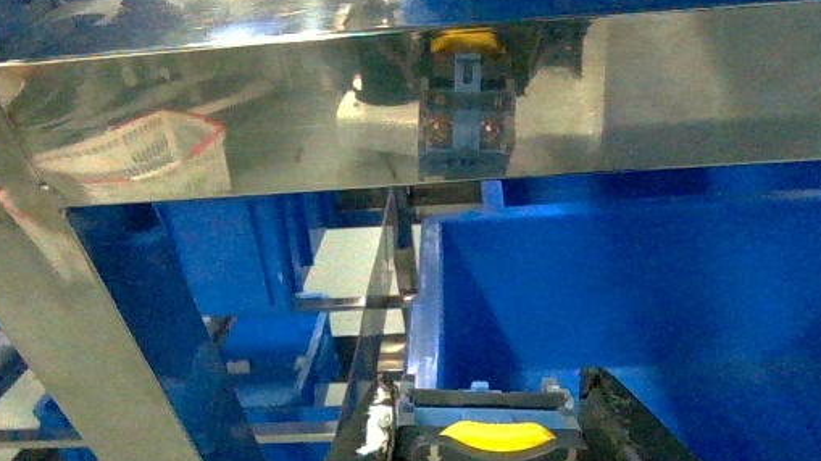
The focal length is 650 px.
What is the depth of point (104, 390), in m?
0.202
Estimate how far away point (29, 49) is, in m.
0.152
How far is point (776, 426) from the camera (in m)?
0.543
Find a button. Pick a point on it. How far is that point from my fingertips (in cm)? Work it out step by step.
Where the fingertips would meet: at (490, 393), depth ~ 10.0 cm
Button: at (497, 434), depth ~ 8.9 cm
Forward = object depth - fingertip depth = 8.9 - 10.0 = -1.1 cm
Right of the fingertips ~ 0.0 cm
Down from the fingertips ~ 0.3 cm
Total distance = sqrt(forward**2 + right**2 + down**2) = sqrt((-1.1)**2 + 0.0**2 + 0.3**2) = 1.1 cm
